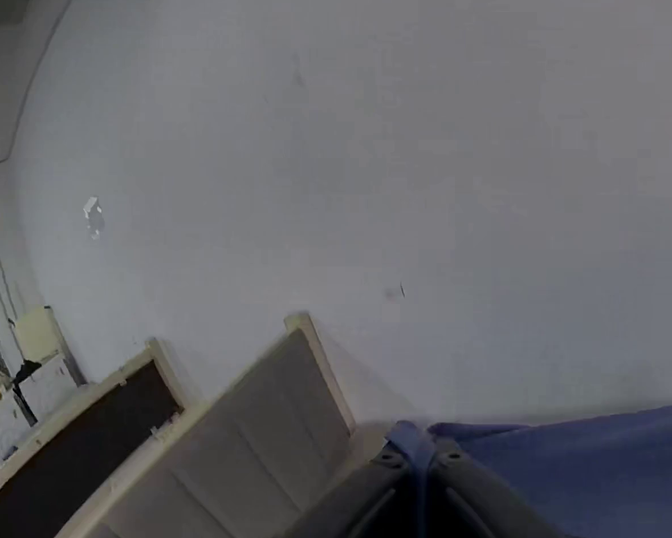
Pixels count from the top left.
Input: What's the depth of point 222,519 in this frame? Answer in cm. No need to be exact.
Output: 47 centimeters.
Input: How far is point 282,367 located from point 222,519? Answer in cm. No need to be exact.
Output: 37 centimeters.
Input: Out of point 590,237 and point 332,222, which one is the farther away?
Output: Point 332,222.
